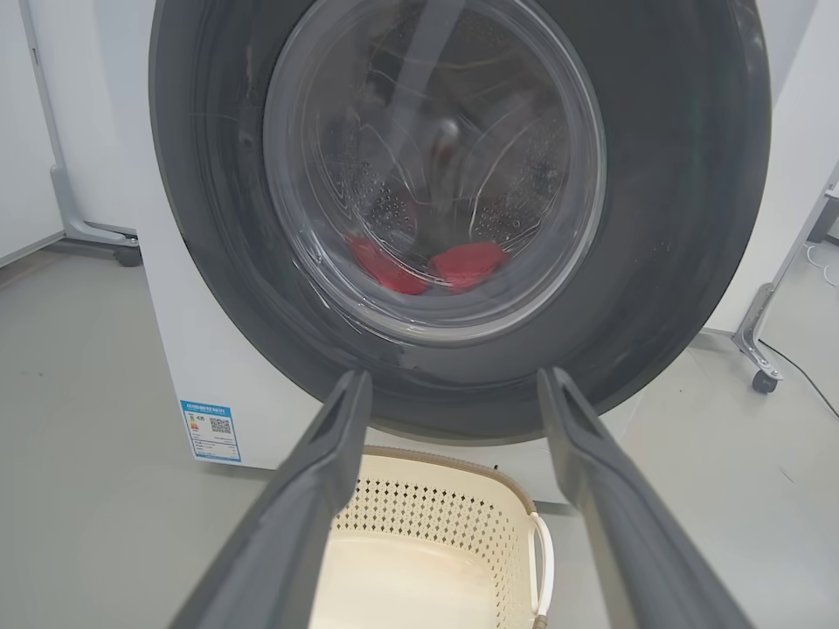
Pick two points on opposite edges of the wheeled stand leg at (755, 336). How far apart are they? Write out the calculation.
Physical size ~ 22.1 cm
Edge pixels: (752, 303), (760, 392)
Apparent size = sqrt((760 - 752)**2 + (392 - 303)**2) = 89 px
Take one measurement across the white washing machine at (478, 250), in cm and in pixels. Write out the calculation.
Physical size ~ 53.0 cm
Edge pixels: (142, 250), (743, 250)
Apparent size = 743 - 142 = 601 px
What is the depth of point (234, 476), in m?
0.572
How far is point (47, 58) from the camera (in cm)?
76.4
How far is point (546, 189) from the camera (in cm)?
40.6
